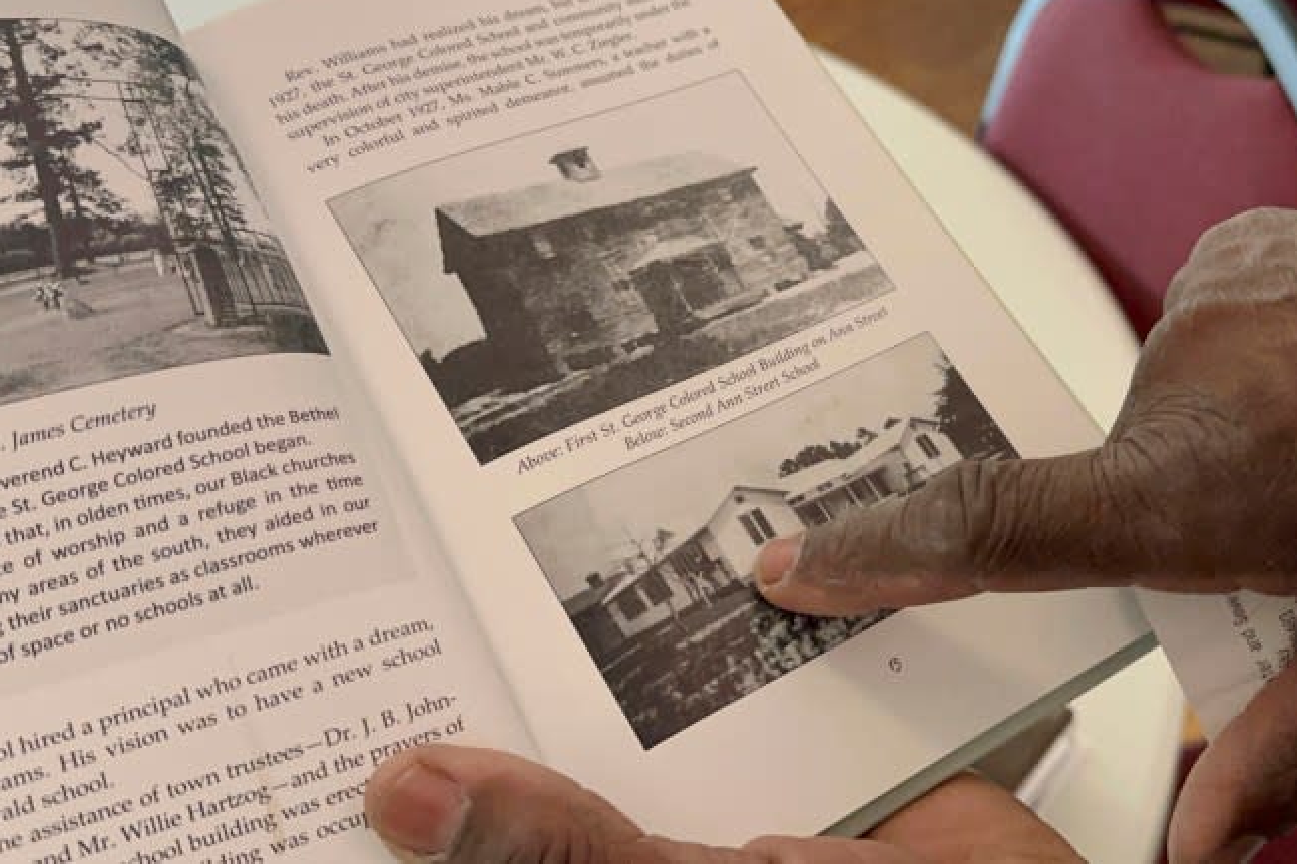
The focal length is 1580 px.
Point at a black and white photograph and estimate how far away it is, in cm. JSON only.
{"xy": [606, 257], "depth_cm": 36.9}
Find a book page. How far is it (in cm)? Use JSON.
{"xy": [656, 357], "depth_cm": 35.6}
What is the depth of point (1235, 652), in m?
0.33
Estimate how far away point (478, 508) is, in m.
0.33
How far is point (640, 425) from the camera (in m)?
0.35
